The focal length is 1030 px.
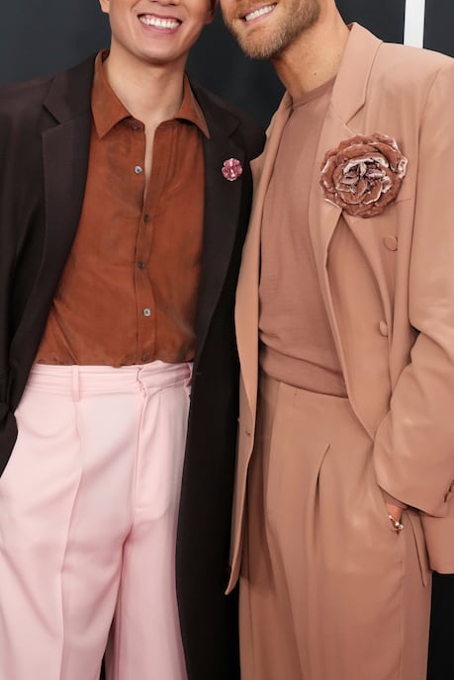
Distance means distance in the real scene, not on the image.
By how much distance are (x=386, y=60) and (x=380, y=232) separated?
0.39 metres

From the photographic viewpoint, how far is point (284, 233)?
2.36 meters

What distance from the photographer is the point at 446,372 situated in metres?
2.07

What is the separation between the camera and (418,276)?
2.10 m

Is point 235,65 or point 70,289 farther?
point 235,65

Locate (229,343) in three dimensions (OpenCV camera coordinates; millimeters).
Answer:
(7, 8, 2520)

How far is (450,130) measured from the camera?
2.09 meters

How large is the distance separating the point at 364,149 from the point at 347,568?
0.88 meters

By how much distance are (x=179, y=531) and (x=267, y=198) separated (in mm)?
808

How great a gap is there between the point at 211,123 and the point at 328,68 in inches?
13.0

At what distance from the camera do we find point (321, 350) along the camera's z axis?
2.29 m

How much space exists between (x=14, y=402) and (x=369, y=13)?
4.62ft

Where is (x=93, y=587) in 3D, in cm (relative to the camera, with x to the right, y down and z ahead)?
(-31, 58, 241)

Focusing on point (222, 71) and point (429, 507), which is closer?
point (429, 507)

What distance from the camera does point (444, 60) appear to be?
215 cm

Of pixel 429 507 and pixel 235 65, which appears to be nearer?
pixel 429 507

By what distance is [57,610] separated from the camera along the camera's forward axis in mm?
2357

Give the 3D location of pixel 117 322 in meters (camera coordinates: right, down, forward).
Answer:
(-0.25, -0.04, 2.39)

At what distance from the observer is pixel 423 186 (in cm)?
211

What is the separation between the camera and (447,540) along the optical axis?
2190mm

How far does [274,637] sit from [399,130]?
1.23 metres
